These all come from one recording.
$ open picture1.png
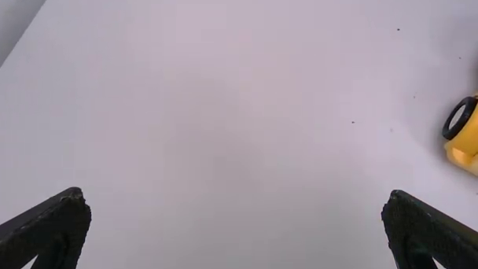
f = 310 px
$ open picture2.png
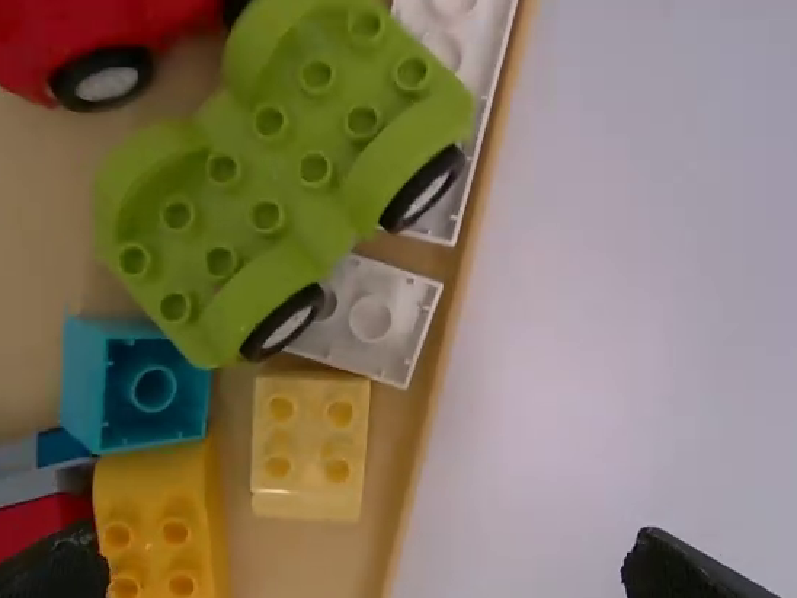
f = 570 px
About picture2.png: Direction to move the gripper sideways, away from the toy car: right.
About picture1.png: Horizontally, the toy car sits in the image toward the right.
